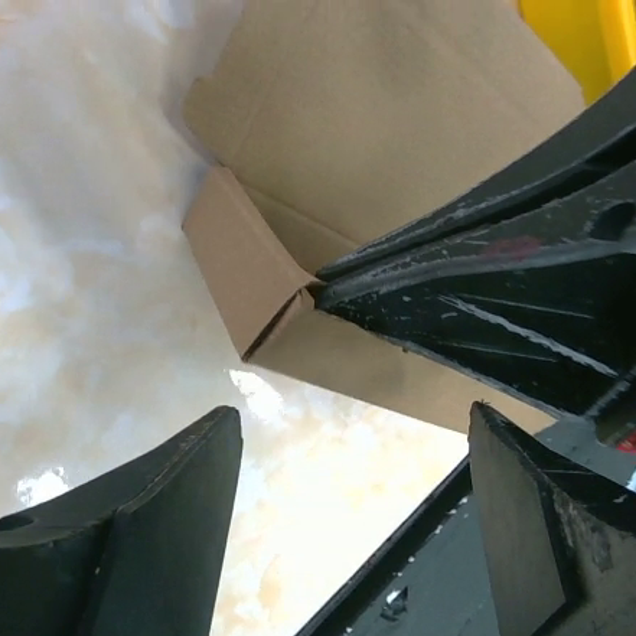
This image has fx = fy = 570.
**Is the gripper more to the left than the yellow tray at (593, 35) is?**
yes

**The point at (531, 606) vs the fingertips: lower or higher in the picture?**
lower

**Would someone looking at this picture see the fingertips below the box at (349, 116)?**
yes

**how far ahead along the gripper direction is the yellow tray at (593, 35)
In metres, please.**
0.219

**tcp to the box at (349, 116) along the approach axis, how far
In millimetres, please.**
120

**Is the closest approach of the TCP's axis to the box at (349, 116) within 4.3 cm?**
yes

